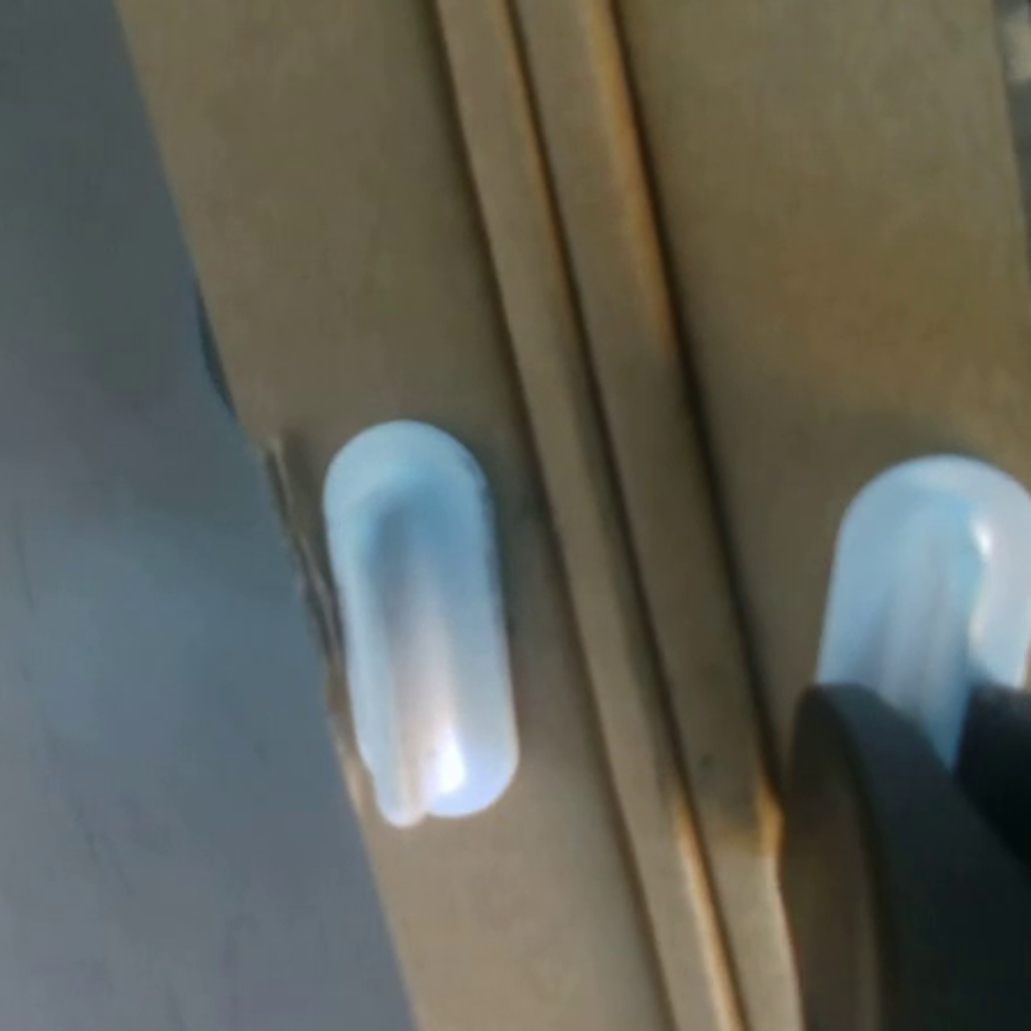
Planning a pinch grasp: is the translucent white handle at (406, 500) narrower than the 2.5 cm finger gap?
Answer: Yep.
